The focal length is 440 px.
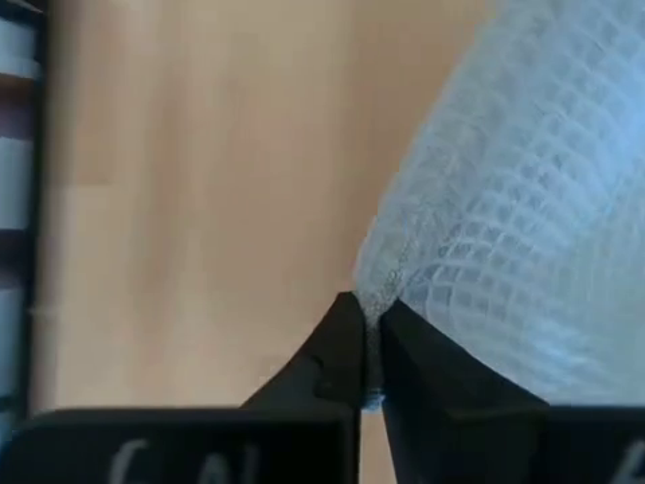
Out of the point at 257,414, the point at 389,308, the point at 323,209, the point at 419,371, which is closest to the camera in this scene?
the point at 257,414

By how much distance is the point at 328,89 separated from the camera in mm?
215

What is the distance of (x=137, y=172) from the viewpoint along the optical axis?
24.9 cm

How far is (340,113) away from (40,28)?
0.679ft

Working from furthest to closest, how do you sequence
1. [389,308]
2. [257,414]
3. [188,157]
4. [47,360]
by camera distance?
1. [47,360]
2. [188,157]
3. [389,308]
4. [257,414]

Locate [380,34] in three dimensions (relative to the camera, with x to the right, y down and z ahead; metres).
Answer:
(0.028, -0.099, 0.208)

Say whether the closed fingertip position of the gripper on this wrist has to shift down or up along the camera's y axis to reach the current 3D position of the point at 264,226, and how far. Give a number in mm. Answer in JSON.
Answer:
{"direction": "up", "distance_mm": 27}

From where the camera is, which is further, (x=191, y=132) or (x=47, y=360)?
(x=47, y=360)

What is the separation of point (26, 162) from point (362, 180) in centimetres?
21.5

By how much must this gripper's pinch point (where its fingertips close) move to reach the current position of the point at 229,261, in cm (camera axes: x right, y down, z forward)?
(-6.1, -0.9, 12.1)

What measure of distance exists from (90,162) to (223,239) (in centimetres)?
10.1

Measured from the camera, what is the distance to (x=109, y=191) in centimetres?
25.5

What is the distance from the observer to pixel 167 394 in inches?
9.42

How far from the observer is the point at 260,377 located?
0.22 m

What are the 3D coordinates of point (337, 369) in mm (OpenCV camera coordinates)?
(2, 20, 68)

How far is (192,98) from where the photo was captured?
0.786 feet

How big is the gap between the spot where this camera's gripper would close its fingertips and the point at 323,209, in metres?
0.11

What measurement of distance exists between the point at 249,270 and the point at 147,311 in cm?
6.7

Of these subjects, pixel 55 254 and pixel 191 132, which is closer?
pixel 191 132

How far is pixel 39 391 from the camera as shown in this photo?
26.8cm

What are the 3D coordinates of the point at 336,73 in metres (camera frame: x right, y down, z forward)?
(0.007, -0.083, 0.214)

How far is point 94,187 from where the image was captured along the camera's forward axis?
0.26m

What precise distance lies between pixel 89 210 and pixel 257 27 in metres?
0.14

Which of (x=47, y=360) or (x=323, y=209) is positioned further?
(x=47, y=360)

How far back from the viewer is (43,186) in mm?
271

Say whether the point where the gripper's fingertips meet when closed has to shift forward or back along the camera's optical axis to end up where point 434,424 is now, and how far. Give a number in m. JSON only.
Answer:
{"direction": "back", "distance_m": 0.044}

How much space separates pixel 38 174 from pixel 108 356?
122mm
